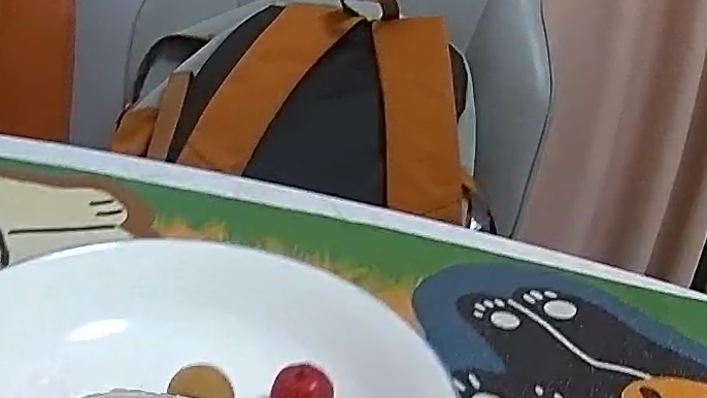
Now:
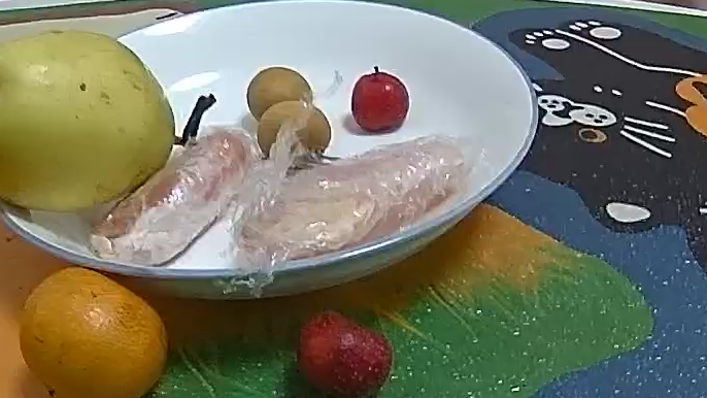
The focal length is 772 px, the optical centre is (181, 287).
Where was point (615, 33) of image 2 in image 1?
[570, 311]
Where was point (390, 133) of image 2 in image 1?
out of view
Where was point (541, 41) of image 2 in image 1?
[490, 315]
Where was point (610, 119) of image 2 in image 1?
out of view
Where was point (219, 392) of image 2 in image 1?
out of view
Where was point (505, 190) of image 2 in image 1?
out of view
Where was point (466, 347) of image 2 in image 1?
out of view
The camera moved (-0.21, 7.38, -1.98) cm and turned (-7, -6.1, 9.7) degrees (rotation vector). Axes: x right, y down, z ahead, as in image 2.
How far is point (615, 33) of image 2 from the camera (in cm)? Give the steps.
In image 1: (570, 311)
Lens distortion: too large to triangulate
Estimated depth ≈ 37.1 cm
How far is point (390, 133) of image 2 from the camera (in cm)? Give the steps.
In image 1: out of view, so can't triangulate
Estimated depth ≈ 30.7 cm
